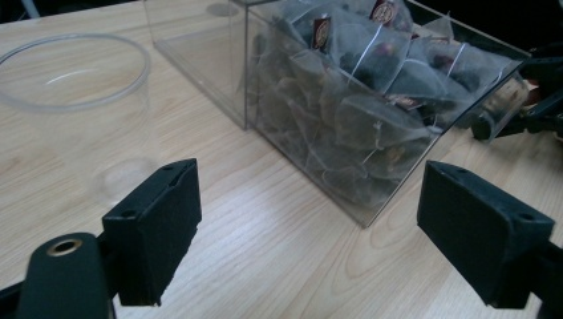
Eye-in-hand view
Operator: depth check: point (122, 261) beyond point (222, 266)? Yes or no?
Robot: no
Operator: depth check: point (25, 166) beyond point (140, 113)? Yes or no?
Robot: yes
Operator: What distance separates point (292, 44) from point (122, 261)?
Robot: 0.154 m
Operator: What is the depth value of point (292, 44)?
Robot: 0.178 m
Operator: Point (361, 261) is less than 0.4 m from camera, true? Yes or no?
Robot: yes
Operator: Please determine how far apart point (246, 294) and point (361, 261) are.
Robot: 0.078 m
Operator: What's the depth to point (246, 294)?
Robot: 0.170 m
Operator: what is distance between point (25, 166) and point (222, 266)
Robot: 0.167 m
